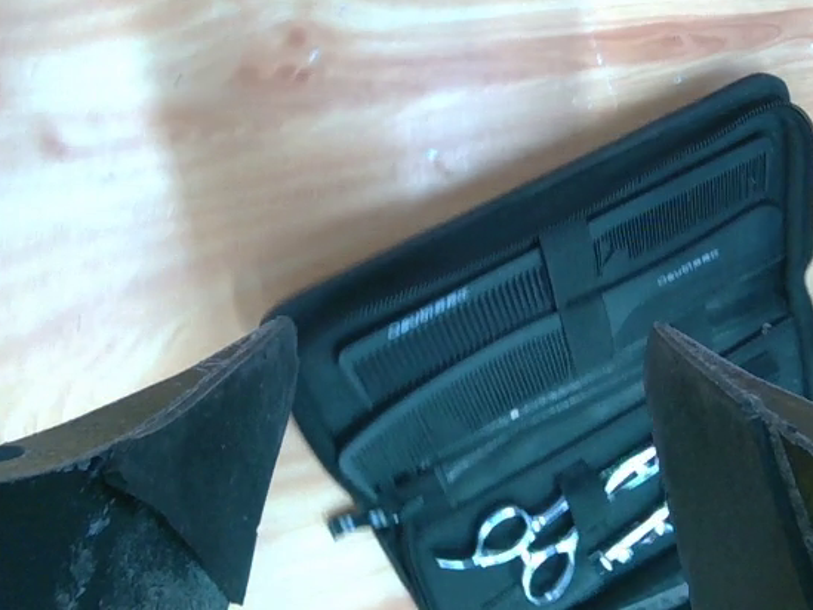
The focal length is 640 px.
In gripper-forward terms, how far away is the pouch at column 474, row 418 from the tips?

0.029 m.

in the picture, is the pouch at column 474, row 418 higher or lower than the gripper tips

Lower.

